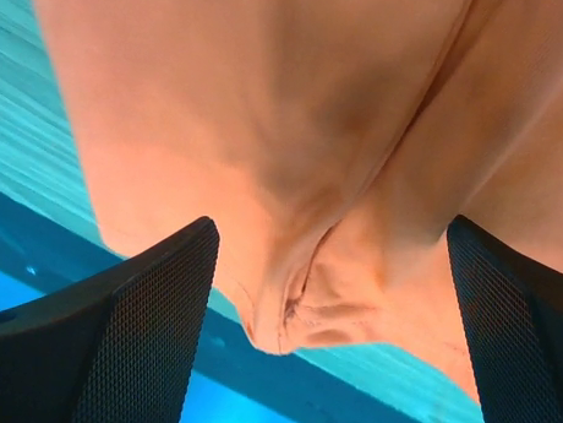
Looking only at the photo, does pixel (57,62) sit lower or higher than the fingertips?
Higher.
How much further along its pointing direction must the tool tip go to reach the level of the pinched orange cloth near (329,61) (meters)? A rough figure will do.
0.02m.
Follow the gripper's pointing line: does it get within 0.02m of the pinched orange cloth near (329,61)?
No.
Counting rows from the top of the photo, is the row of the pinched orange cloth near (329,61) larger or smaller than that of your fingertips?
Smaller.
